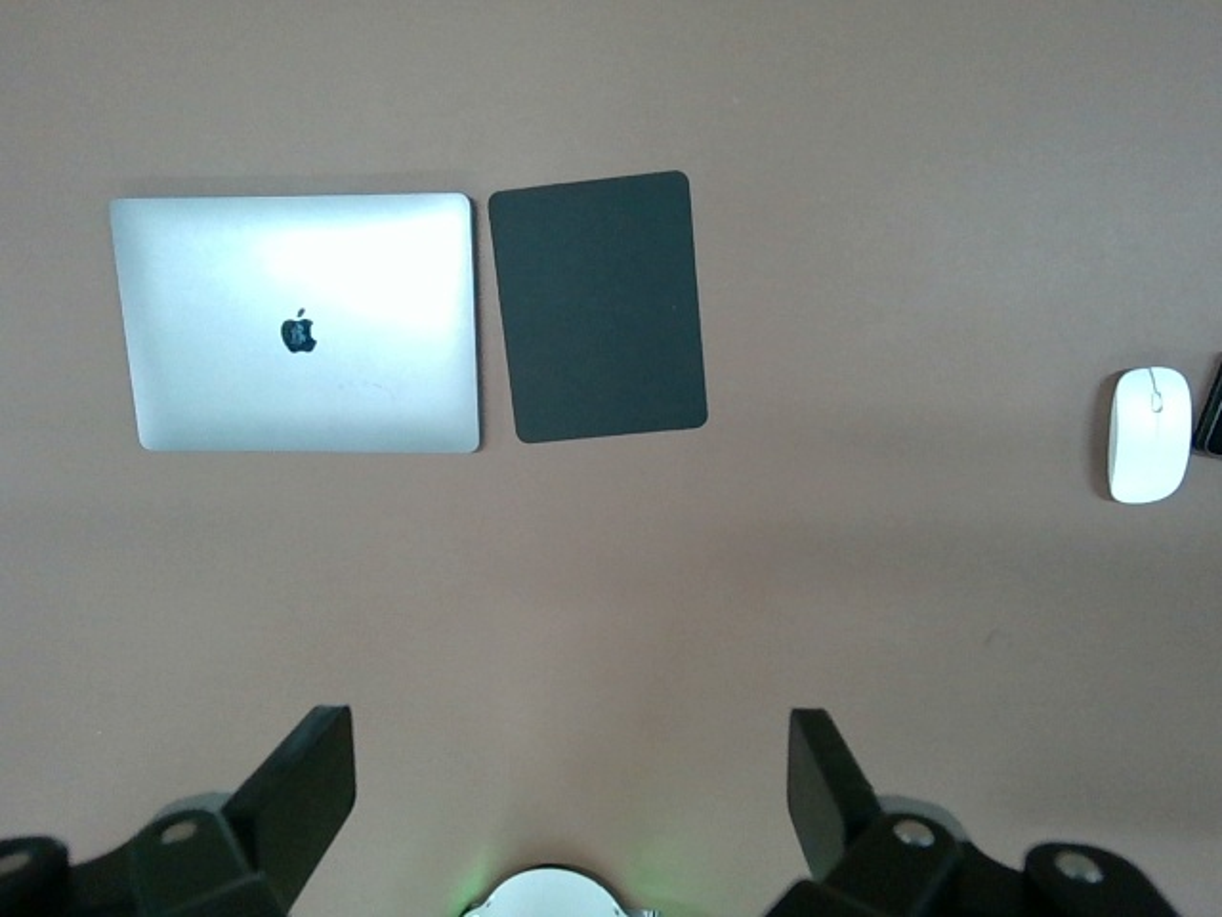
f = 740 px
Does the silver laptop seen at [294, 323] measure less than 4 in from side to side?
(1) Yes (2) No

(2) No

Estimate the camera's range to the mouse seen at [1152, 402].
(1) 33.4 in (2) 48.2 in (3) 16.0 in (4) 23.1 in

(4) 23.1 in

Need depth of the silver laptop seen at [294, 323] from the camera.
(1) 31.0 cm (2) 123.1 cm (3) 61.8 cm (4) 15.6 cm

(3) 61.8 cm

